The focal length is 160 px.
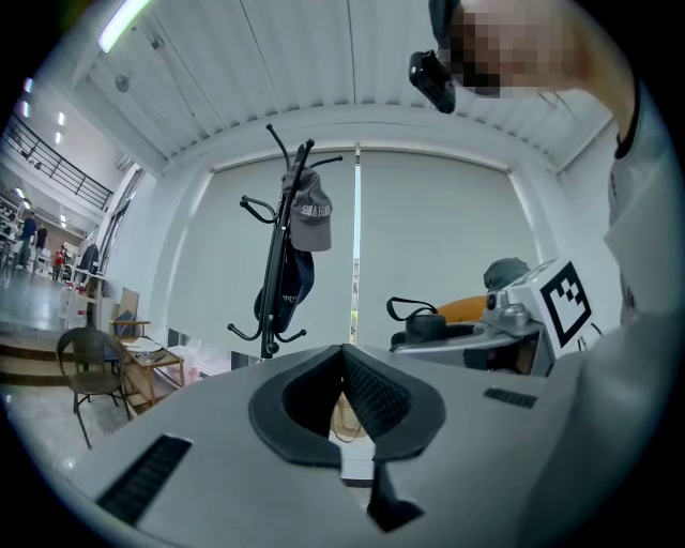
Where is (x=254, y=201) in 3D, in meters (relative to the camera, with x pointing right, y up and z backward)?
(-0.313, 0.250, -0.519)

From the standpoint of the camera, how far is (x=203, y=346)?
107.8 centimetres

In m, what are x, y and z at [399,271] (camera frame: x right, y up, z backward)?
(0.383, -0.004, -1.012)

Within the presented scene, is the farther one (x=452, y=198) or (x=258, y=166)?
(x=258, y=166)

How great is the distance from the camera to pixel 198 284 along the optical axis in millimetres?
1103

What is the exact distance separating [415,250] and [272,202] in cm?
118.6

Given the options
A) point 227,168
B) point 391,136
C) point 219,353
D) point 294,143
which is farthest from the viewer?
point 227,168

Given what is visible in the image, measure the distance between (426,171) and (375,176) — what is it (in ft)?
1.57

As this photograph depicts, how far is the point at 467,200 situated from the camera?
1.10 m

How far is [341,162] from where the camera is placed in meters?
1.30

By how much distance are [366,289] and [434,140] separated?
5.017 ft

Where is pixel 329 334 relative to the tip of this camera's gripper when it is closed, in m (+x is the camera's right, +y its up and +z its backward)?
(-0.079, -0.338, -0.836)

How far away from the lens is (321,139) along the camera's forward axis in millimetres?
1278

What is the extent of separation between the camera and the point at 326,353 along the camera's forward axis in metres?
0.10

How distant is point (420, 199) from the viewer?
1.13 metres

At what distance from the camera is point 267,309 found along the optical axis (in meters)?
0.39

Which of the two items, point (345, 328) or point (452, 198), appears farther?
point (452, 198)

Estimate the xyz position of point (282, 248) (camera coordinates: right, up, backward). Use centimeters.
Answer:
(-16.3, 6.1, -43.1)

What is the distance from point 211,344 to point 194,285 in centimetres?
53.2

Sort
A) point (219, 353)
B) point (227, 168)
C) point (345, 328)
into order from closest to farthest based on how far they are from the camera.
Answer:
point (345, 328), point (219, 353), point (227, 168)

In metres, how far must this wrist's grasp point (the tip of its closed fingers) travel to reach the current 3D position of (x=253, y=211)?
0.42

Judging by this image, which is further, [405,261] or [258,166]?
[258,166]

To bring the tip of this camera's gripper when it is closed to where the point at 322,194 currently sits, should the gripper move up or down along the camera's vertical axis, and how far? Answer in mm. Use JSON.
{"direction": "up", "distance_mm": 268}

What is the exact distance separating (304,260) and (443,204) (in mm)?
1233

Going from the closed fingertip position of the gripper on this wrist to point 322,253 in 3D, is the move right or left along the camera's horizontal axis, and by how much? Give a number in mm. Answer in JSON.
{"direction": "left", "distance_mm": 130}

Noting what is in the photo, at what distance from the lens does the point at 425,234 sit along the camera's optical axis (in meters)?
1.06

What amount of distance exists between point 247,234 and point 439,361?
1.39 meters
